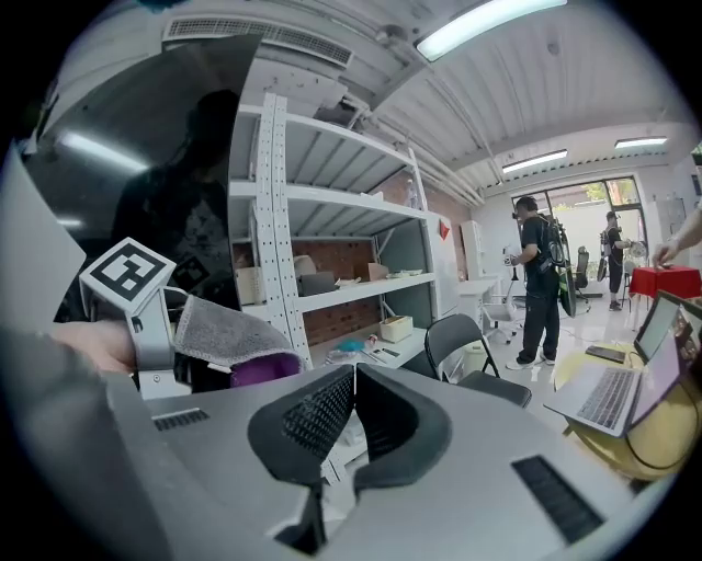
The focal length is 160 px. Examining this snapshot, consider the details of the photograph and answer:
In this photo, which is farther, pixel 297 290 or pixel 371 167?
pixel 371 167

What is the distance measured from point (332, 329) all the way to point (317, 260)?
604 mm

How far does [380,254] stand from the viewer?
159.2 centimetres

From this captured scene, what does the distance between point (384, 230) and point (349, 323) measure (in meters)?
0.912

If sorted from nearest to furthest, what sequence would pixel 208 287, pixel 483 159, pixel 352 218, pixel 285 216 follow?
pixel 208 287
pixel 285 216
pixel 352 218
pixel 483 159

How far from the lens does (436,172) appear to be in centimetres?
225.8

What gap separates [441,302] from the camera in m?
1.214

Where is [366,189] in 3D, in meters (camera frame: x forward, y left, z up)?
(1.440, -0.108, 0.878)

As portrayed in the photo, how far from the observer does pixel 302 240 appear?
4.155ft

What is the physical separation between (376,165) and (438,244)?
30.58 inches

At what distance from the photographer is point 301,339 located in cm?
57.2

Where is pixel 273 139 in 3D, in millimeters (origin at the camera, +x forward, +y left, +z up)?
(520, 338, 591)

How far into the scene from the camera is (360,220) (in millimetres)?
1098

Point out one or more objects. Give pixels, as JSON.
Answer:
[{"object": "cloth", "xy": [225, 330]}]

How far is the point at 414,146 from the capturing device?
1674mm

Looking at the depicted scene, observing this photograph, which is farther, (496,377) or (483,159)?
(483,159)

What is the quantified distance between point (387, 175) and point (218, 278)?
1.450 m

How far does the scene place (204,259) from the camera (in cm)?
16.3
